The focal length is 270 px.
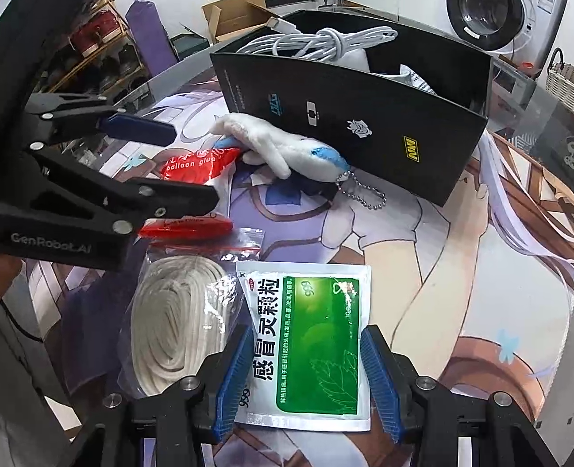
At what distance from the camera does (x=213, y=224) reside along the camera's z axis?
0.157 metres

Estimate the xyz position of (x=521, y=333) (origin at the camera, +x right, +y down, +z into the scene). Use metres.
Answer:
(0.136, 0.054, 0.106)

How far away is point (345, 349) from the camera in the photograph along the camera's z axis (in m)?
0.118

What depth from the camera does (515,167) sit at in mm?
163

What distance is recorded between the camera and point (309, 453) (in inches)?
3.88

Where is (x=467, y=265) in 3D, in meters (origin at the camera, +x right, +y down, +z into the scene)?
(0.105, 0.016, 0.133)

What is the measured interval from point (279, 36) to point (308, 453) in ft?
0.848

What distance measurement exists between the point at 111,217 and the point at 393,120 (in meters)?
0.137

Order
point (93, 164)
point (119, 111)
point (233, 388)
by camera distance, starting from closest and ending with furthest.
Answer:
1. point (233, 388)
2. point (119, 111)
3. point (93, 164)

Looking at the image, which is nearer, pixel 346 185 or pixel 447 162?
pixel 447 162

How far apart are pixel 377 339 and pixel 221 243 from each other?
10.4cm

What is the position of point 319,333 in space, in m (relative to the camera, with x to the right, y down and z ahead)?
(0.015, 0.048, 0.123)

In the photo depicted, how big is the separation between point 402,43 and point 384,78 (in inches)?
4.48

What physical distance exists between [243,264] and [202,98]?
210 mm

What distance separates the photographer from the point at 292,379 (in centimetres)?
11.4

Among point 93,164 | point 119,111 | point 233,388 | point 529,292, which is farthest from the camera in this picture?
point 93,164

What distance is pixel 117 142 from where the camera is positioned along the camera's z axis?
0.250 metres

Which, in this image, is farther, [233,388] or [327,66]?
[327,66]

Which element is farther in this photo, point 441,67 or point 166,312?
point 441,67

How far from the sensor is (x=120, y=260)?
0.292 feet

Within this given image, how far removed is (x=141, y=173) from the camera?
0.694ft

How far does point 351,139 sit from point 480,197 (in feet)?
0.326

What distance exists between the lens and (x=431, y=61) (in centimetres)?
16.6
